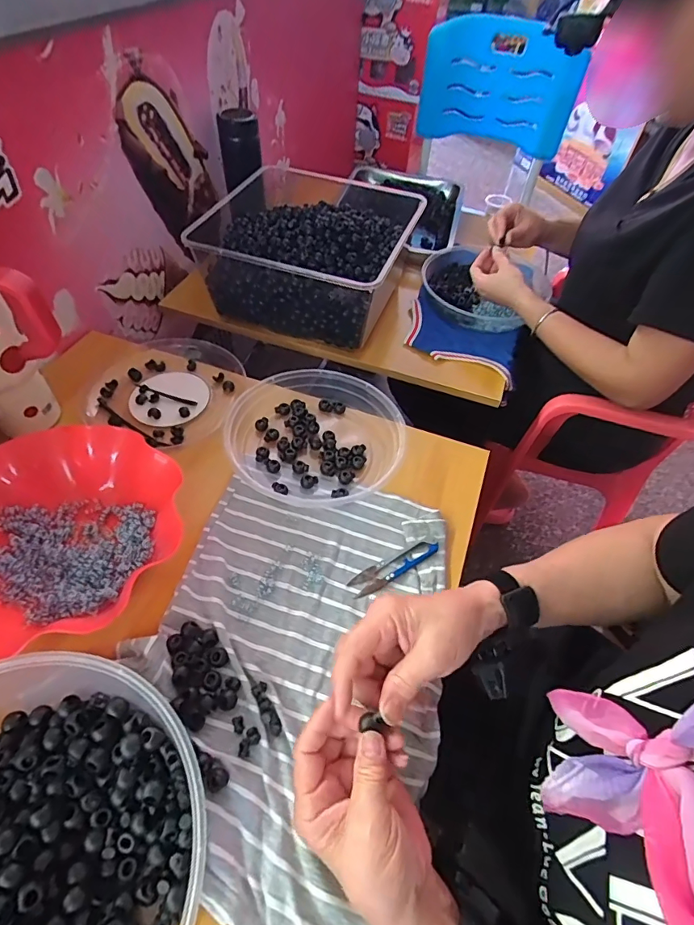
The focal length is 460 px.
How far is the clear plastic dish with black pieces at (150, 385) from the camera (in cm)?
59.6
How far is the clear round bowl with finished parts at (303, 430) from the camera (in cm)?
54.7
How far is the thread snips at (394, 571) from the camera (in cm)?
46.3
